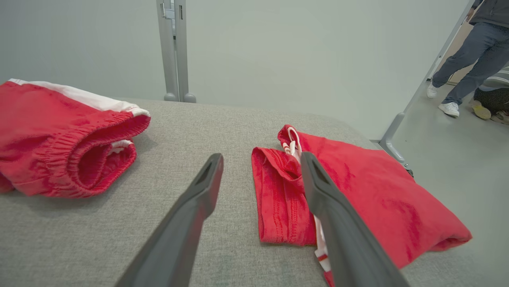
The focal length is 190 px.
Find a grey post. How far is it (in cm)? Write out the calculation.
Position in the image: (175, 52)
Edge pixels: (161, 52), (187, 50)
Size in the image = √((187 - 161)² + (52 - 50)²) = 26 px
Physical size ≈ 6.6 cm
Distance = focal length · physical size / size in the image = 190 · 6.6 / 26 = 48.2 cm
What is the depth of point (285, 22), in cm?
52.8
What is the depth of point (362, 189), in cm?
21.4
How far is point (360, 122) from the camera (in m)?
0.832
